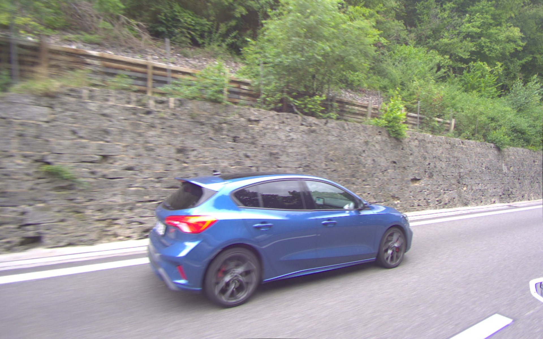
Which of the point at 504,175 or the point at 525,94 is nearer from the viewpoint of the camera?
the point at 504,175

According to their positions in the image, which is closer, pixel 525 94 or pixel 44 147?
pixel 44 147

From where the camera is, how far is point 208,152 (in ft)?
22.1

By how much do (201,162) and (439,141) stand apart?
10876 millimetres

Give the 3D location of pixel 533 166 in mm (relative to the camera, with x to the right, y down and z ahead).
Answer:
(16855, -326, 18029)

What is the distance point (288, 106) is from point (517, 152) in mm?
16425

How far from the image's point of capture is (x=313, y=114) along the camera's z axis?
927cm

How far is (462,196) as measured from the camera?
12.3m

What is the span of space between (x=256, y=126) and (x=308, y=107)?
2367mm

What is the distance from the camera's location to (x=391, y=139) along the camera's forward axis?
415 inches

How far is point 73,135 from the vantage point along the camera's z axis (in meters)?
5.45

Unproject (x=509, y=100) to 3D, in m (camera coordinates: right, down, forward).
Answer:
(17.76, -5.12, 20.94)

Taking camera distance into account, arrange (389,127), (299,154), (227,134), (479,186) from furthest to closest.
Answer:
(479,186), (389,127), (299,154), (227,134)

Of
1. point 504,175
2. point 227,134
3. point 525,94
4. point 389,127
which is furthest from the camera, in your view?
point 525,94

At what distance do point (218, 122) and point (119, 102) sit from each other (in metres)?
2.19

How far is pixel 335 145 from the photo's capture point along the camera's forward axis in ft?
29.4

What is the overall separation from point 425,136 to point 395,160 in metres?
2.62

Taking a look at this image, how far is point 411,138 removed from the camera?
1130 cm

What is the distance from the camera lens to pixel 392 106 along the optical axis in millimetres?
10593

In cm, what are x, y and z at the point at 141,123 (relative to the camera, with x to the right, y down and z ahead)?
(-291, -102, 615)

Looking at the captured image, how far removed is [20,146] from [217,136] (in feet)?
12.2

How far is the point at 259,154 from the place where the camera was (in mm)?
7479

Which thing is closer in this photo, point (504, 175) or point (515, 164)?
point (504, 175)
